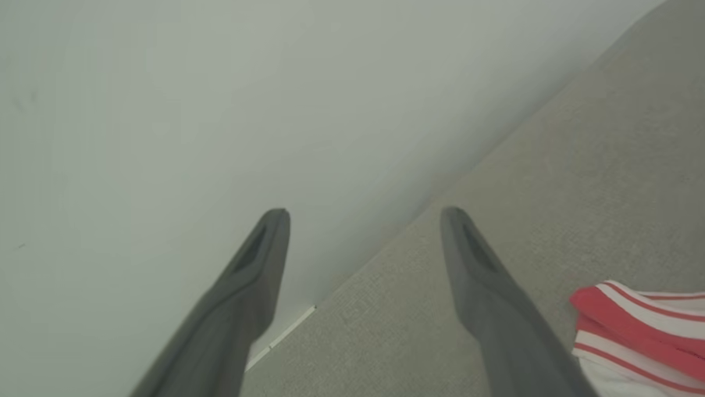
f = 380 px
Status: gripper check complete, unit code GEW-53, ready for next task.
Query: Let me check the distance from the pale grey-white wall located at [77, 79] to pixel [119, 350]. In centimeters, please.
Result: 32 centimeters
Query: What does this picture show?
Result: A gripper points towards a plain grey surface beside a pale wall, with a red and white striped cloth at the lower right.
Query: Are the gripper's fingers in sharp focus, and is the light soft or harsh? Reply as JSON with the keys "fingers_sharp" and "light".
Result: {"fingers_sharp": false, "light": "soft"}
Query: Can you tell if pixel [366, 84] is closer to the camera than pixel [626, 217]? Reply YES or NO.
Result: NO
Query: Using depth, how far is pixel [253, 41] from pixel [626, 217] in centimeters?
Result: 38 centimeters
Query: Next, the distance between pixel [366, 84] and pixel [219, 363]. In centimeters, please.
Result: 42 centimeters
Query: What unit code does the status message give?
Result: GEW-53
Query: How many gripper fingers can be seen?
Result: Two gripper fingers can be seen.
